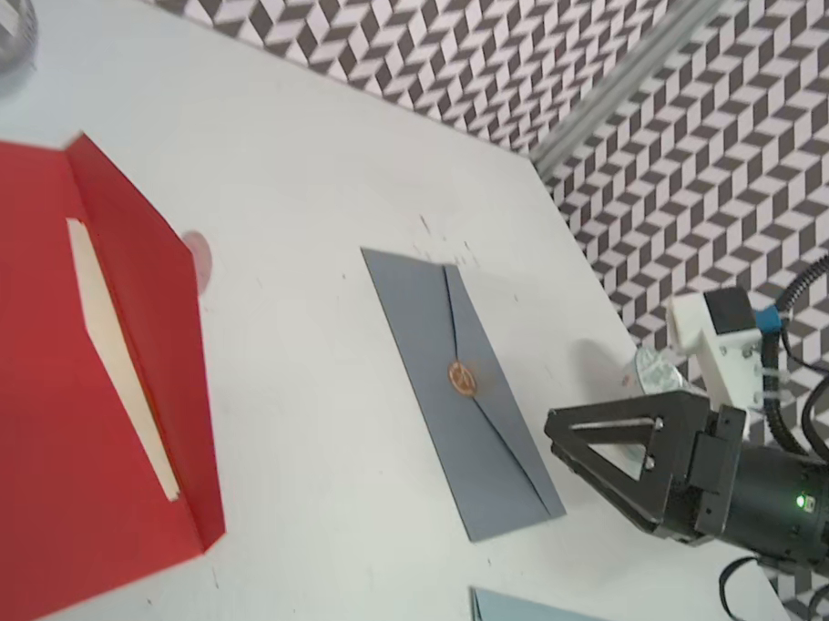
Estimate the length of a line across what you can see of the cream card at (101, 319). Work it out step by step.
True size ≈ 14.6 cm
Edge pixels: (67, 224), (163, 492)
Size in the image = √((163 − 67)² + (492 − 224)²) = 285 px
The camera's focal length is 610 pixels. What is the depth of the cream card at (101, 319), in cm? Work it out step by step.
Depth = focal length × true size ÷ size in the image = 610 × 14.6 ÷ 285 = 31.2 cm
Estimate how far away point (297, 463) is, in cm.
34.1
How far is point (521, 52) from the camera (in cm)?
71.2
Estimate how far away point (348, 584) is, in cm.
32.0
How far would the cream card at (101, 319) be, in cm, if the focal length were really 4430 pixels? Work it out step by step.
Depth = focal length × true size ÷ size in the image = 4430 × 14.6 ÷ 285 = 226.9 cm
